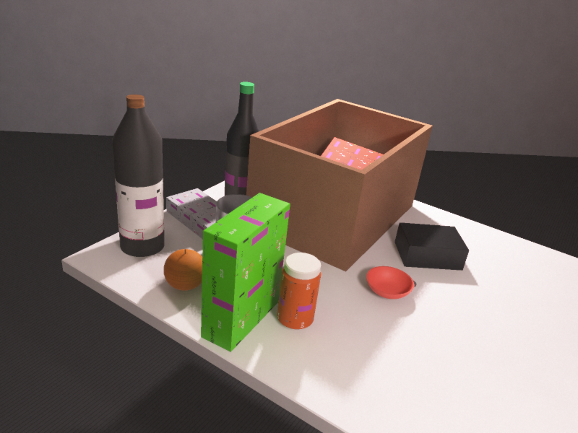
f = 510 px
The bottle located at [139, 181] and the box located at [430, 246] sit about 59.5cm from each other.
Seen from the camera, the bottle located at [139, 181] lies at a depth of 92.9cm.
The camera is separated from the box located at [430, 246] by 105.6cm.
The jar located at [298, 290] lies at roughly 82.6cm from the camera.
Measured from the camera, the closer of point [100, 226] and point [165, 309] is point [165, 309].
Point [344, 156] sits 123.5cm from the camera.
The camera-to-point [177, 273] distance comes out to 89.4cm.
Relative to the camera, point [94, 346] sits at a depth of 204.7cm.
